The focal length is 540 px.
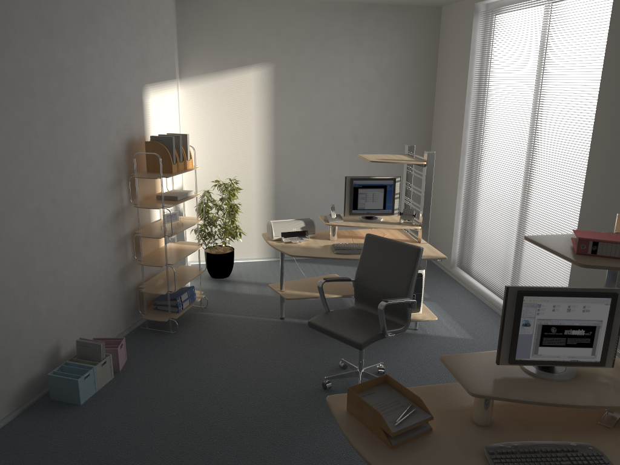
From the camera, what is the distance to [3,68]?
126 inches

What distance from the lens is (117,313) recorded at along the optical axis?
4543 millimetres

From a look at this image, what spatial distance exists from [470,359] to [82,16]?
3.44 m

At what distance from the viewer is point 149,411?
359 centimetres

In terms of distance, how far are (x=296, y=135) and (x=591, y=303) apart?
445 centimetres

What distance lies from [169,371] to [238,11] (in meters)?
3.87

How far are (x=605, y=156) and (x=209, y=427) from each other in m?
3.27

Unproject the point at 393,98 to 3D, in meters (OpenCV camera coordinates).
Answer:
(0.99, -1.60, 6.39)

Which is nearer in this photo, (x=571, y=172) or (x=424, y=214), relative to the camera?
(x=571, y=172)

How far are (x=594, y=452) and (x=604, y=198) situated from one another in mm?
2227

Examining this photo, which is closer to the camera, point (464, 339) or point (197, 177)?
point (464, 339)

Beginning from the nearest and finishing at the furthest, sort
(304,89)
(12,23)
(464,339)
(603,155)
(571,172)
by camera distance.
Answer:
(12,23), (603,155), (571,172), (464,339), (304,89)

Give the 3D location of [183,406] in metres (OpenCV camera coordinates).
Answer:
(-0.86, 1.18, 3.65)

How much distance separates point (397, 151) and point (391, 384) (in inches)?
178

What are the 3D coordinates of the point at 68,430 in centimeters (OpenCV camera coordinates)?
(-152, 125, 339)

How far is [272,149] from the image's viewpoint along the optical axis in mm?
6286

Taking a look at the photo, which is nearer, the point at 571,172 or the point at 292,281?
the point at 571,172

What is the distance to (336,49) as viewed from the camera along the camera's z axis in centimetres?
612

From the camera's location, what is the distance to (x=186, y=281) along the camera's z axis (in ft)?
15.9

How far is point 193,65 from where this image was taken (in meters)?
5.87

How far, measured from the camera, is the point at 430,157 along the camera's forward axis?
15.4 ft

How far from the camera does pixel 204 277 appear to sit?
602 cm

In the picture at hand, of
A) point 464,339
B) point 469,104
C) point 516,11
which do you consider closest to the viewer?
point 464,339
